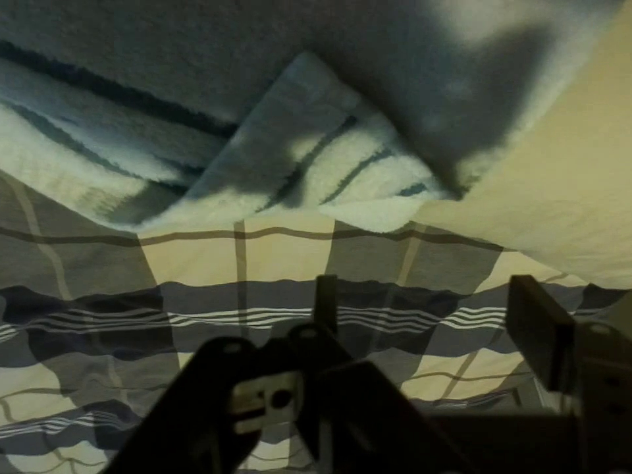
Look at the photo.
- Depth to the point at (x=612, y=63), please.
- 0.181 meters
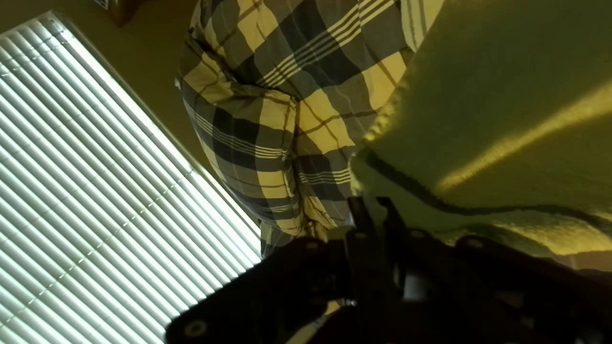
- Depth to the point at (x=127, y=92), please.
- 1.533 meters
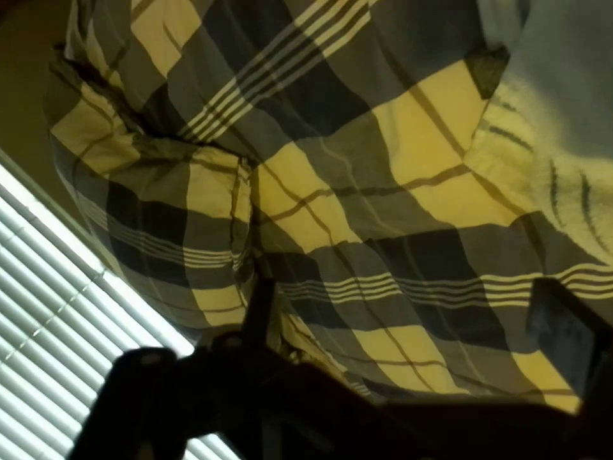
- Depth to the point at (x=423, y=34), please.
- 0.304 meters
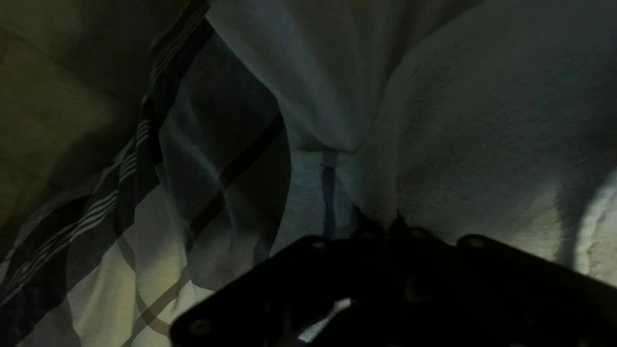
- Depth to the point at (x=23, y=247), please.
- 0.440 meters
